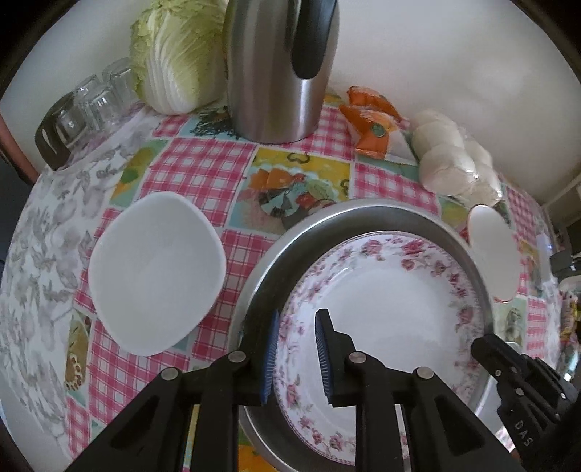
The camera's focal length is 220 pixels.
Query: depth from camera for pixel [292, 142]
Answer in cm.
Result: around 25.7 cm
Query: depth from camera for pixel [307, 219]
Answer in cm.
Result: around 15.4 cm
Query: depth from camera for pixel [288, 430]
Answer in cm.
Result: around 10.6 cm
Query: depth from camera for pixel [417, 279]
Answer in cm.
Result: around 16.9 cm
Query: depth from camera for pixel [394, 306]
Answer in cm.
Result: around 16.3 cm
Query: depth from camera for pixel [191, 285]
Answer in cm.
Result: around 18.5 cm
